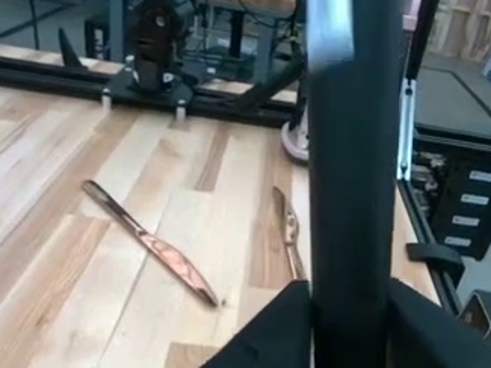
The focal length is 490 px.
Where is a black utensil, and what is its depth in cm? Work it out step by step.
Pixel: (357, 168)
Endpoints: (310, 212), (393, 212)
Apparent span = 393 - 310 = 83 px
Physical span ≈ 1.4 cm
Depth = focal length * physical span / apparent span = 490 * 1.4 / 83 = 8.3 cm
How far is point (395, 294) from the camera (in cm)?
9.4
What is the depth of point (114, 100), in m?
0.715
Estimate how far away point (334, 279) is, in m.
0.086
